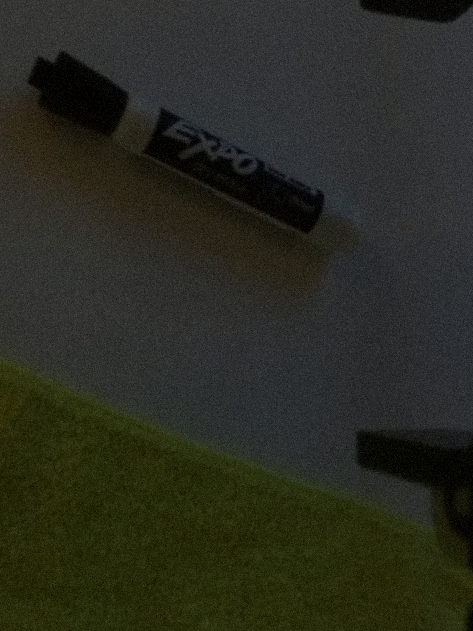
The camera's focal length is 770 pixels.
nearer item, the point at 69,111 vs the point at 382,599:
the point at 69,111
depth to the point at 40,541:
23.1 cm
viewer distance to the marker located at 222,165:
26.3 cm
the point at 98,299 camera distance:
25.2 cm
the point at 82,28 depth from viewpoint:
26.1 cm
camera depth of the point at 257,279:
28.0 cm
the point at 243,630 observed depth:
25.7 cm
